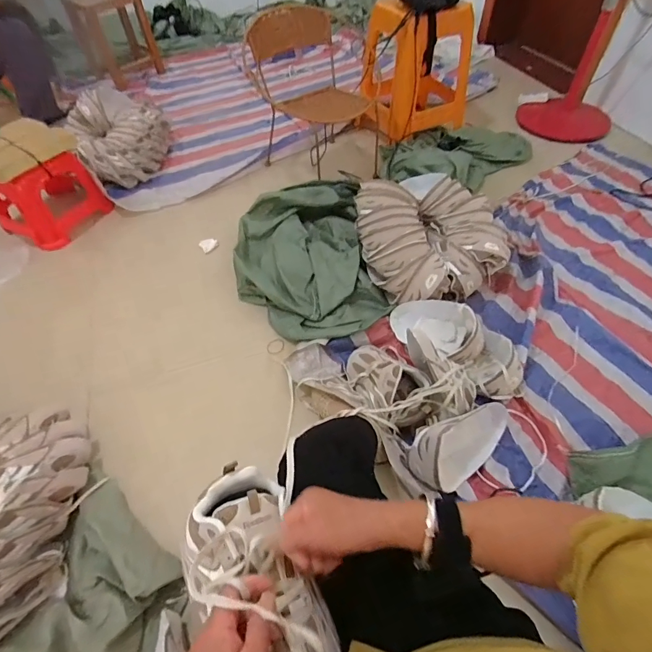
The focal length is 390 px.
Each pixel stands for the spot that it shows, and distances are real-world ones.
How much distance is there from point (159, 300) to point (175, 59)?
1799mm

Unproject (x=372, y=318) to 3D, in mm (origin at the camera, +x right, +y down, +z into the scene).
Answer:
(124, -19, 1042)

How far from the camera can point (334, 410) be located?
896mm

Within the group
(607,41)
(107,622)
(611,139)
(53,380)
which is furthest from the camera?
(611,139)

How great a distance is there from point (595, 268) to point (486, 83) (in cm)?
136.3

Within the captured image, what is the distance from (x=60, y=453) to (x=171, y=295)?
23.40 inches

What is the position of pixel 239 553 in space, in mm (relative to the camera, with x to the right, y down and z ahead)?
(-88, 232, 395)

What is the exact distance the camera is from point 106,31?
1.973 m

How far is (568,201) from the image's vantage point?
1.384 m

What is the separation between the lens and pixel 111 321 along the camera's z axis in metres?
1.212

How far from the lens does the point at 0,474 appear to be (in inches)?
29.28

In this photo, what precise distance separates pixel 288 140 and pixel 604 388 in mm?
1399

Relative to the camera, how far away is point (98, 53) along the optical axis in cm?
200.3

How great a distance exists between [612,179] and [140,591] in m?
1.888

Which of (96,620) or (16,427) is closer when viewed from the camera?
(96,620)

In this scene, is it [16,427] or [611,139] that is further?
[611,139]

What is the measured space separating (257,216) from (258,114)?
836mm

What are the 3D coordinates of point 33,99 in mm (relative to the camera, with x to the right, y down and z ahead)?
(-1198, -926, 1590)

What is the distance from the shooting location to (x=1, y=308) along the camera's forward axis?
3.780ft

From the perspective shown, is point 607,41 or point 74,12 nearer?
point 607,41

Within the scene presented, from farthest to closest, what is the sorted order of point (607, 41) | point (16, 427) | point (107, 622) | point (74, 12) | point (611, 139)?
1. point (74, 12)
2. point (611, 139)
3. point (607, 41)
4. point (16, 427)
5. point (107, 622)

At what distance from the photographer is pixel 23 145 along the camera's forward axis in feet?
3.947

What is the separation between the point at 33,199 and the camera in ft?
4.071
